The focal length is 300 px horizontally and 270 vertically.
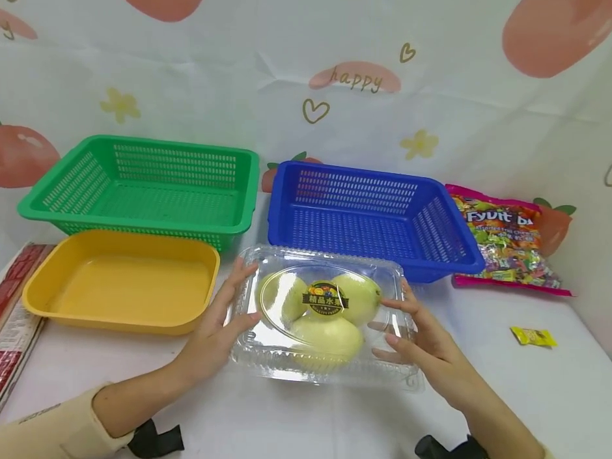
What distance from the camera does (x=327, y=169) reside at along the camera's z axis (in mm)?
631

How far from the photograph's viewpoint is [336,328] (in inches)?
13.96

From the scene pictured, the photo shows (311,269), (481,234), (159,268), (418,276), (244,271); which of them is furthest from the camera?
(481,234)

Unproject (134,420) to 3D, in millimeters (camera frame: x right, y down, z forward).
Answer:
(-164, 204, 279)

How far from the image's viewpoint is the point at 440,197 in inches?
24.70

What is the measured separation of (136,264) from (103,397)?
10.49 inches

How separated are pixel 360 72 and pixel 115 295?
567 mm

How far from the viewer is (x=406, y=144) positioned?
2.107 feet

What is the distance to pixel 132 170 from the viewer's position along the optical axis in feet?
2.07

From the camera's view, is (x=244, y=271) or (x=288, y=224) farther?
(x=288, y=224)

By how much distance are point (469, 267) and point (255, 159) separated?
437 mm

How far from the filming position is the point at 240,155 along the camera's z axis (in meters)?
0.62

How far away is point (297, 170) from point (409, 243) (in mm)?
287

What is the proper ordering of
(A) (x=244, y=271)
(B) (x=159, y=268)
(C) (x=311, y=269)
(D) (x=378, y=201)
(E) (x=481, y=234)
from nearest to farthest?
(A) (x=244, y=271)
(C) (x=311, y=269)
(B) (x=159, y=268)
(E) (x=481, y=234)
(D) (x=378, y=201)

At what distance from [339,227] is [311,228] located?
0.197 feet

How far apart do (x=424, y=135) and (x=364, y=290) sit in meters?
0.42

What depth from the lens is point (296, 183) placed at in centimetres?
65.1

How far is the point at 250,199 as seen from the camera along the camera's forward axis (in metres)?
0.52

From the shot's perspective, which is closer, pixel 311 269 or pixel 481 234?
pixel 311 269

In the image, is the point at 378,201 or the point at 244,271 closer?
the point at 244,271

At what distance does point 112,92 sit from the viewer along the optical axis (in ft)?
1.75

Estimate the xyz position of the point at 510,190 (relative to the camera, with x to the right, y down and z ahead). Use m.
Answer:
(0.454, -0.096, 0.717)

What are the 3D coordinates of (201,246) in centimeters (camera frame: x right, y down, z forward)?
(-19.1, 3.5, 53.9)
